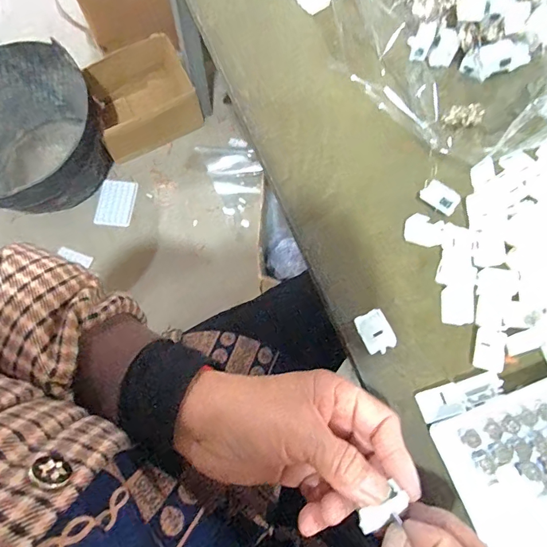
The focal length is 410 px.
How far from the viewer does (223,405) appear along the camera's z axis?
0.228 meters

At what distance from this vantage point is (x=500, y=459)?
0.795 feet

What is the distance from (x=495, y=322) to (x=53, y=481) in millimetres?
283

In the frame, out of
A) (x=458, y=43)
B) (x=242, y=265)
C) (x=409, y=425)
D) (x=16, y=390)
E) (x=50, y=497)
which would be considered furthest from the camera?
(x=242, y=265)

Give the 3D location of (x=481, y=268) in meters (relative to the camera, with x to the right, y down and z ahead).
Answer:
(0.154, -0.004, 0.306)

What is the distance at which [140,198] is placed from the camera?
1100 mm

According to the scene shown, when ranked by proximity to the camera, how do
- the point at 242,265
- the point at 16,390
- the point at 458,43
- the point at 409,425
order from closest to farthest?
the point at 16,390 → the point at 409,425 → the point at 458,43 → the point at 242,265

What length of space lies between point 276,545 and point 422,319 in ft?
0.620

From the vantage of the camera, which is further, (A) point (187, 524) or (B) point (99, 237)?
(B) point (99, 237)

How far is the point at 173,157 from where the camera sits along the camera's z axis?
3.761 feet

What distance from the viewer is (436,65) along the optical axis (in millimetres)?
370

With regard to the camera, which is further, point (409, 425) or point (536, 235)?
point (536, 235)

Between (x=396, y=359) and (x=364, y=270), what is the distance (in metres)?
0.068

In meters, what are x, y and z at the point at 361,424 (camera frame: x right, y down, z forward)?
(0.053, 0.091, 0.247)

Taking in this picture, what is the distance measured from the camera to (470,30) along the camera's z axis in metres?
0.342

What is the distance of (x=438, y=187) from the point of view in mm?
314

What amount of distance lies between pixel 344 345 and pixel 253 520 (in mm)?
137

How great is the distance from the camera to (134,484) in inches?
9.18

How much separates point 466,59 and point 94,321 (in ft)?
1.212

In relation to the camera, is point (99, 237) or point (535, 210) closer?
point (535, 210)

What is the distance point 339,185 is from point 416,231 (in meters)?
0.071

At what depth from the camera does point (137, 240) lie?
1.079 m

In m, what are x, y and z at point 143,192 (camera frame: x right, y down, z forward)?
(-0.349, -0.218, 1.105)
